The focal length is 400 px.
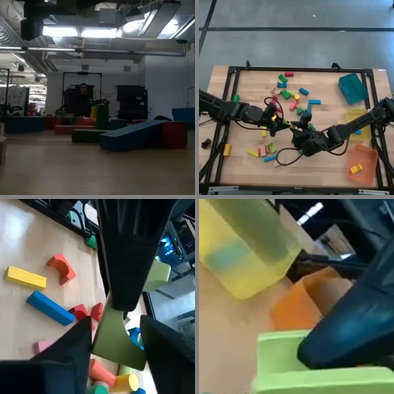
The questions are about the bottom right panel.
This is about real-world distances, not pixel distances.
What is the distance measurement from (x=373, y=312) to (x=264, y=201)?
1.544 feet

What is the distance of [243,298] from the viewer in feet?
1.639

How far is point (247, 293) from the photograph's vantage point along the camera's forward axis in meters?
0.494

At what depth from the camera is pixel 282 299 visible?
522mm

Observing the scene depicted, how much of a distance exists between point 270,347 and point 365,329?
0.097ft

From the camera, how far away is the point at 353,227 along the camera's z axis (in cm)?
87.5

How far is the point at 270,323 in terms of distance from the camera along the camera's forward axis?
0.528 metres

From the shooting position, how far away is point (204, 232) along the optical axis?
467 mm

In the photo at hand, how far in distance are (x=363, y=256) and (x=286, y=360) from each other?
2.570 ft

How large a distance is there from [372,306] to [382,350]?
0.052 ft

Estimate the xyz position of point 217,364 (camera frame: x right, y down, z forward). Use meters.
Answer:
(-0.084, 0.072, 0.413)

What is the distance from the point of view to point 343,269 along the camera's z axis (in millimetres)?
606

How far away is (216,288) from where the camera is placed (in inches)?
19.05

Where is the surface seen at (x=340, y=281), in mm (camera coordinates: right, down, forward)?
(66, -21, 616)

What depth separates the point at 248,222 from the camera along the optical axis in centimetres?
58.9

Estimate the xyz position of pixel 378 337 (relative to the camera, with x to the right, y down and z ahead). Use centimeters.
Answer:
(2.2, 1.2, 11.0)

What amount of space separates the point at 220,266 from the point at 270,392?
421 millimetres
